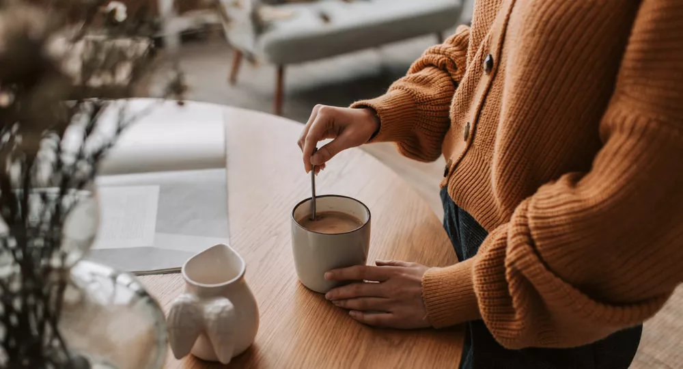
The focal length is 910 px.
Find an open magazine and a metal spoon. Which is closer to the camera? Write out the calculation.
Open magazine: at (160, 219), depth ≈ 114.0 cm
Metal spoon: at (313, 189), depth ≈ 101.5 cm
Compare the depths: 101.5 < 114.0
Closer to the camera: metal spoon
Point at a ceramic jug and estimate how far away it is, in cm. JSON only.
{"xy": [213, 307], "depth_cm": 87.8}
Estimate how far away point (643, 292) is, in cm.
89.5
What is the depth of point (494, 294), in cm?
93.8
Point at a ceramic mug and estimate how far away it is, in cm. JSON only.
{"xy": [328, 244], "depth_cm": 97.8}
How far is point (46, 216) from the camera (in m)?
0.764
